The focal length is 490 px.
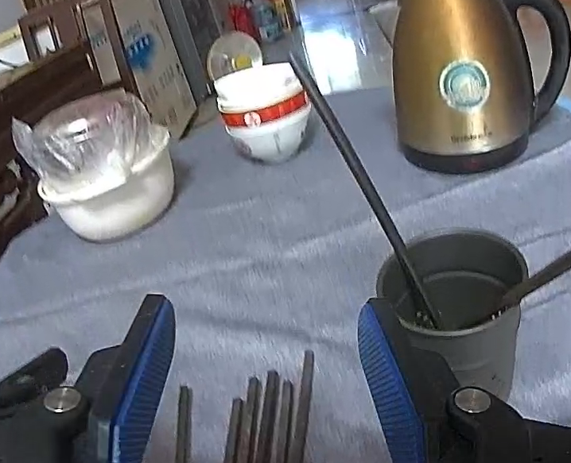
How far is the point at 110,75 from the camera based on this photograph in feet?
5.20

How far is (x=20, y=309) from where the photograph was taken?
49.2 centimetres

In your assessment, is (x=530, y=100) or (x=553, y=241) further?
(x=530, y=100)

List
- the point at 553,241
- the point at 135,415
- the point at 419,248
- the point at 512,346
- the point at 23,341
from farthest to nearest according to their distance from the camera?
the point at 23,341 > the point at 553,241 > the point at 419,248 > the point at 512,346 > the point at 135,415

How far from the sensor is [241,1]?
3.95 m

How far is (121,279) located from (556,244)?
0.42 meters

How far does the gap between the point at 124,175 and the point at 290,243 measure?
0.20 m

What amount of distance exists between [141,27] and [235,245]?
2.06m

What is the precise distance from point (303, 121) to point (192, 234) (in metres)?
0.20

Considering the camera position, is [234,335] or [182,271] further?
[182,271]

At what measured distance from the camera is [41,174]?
1.742 feet

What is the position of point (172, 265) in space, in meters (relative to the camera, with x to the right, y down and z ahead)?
(-0.115, 0.036, 0.496)

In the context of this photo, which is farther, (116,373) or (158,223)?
(158,223)

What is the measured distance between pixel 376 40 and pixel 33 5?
92.06 inches

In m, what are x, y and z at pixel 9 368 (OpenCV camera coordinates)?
(-0.264, 0.141, 0.408)

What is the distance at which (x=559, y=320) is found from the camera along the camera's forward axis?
12.20 inches

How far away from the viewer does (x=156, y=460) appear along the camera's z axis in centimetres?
30.3

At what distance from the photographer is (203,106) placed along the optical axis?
2877mm

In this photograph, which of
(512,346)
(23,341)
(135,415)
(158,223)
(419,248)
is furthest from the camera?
(158,223)

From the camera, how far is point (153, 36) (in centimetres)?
229.7

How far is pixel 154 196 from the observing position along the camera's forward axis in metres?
0.57

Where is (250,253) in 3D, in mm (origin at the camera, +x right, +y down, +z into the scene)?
(-35, 22, 483)

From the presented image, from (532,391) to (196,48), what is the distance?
292.8 centimetres
